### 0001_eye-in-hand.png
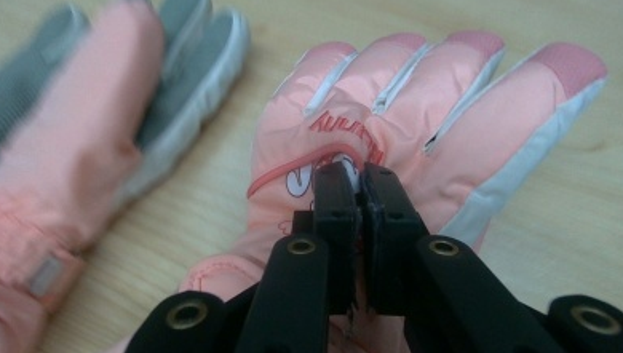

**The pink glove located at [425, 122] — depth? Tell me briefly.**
Depth: 0.128m.

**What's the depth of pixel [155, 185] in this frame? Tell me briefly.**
Approximately 0.169m.

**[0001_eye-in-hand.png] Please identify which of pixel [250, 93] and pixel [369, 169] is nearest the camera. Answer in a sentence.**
That's pixel [369, 169].

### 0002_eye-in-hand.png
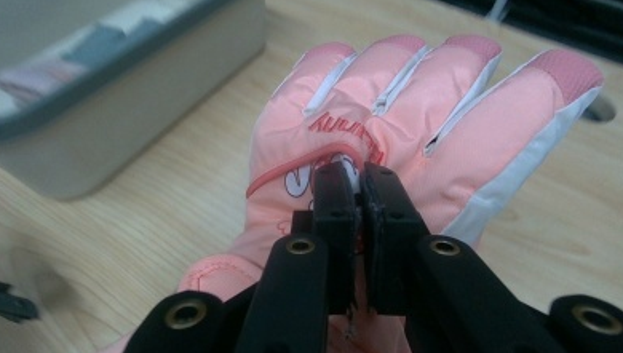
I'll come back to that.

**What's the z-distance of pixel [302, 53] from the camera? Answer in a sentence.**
I'd say 0.358m.

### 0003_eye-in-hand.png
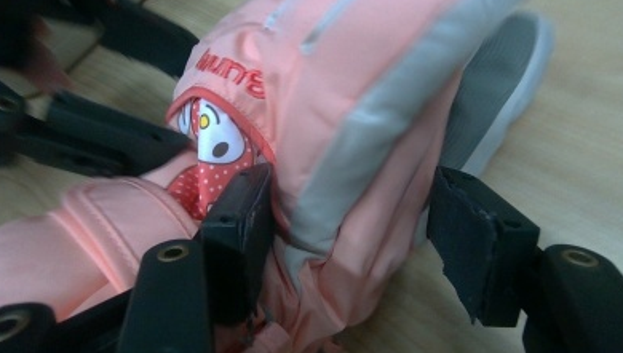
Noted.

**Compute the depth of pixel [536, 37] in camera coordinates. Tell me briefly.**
Roughly 0.119m from the viewpoint.

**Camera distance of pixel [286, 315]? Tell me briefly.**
About 0.087m.

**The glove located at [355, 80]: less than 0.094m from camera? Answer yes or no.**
Yes.

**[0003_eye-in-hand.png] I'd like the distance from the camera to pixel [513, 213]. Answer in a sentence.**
The depth is 0.074m.

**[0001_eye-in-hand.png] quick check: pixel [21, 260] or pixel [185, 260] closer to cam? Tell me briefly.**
Going with pixel [21, 260].

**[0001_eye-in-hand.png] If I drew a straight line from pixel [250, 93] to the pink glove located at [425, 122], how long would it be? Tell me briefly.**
Close to 0.107m.

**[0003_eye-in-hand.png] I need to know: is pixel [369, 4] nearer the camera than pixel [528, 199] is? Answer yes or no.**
Yes.

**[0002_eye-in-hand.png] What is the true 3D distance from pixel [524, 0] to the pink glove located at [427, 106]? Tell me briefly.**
About 1.861m, straight-line.

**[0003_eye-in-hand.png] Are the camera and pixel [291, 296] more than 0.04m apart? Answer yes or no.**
Yes.

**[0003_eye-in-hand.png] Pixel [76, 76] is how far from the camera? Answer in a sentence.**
I'd say 0.221m.

